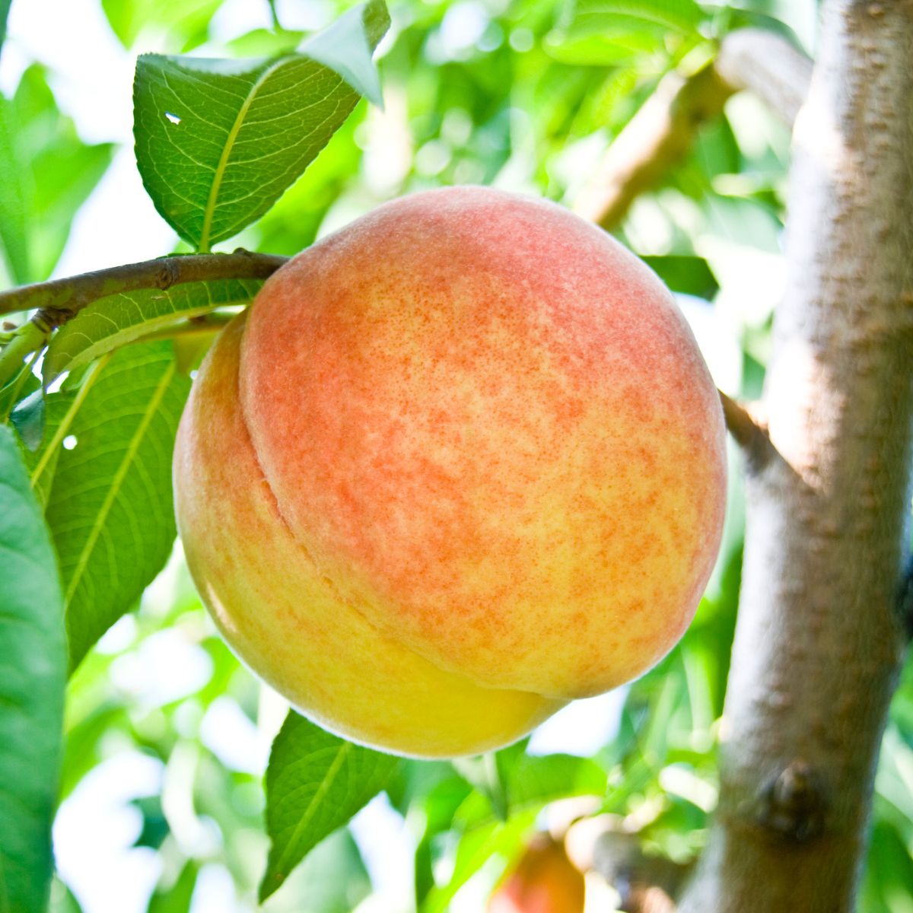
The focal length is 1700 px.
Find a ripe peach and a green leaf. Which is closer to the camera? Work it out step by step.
Ripe peach: at (453, 475), depth ≈ 22.5 cm
Green leaf: at (115, 489), depth ≈ 27.7 cm
Comparison: 22.5 < 27.7
Closer: ripe peach
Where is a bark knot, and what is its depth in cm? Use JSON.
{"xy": [793, 803], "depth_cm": 25.8}
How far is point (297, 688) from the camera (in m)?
0.249
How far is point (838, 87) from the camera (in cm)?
28.2
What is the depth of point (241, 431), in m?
0.245
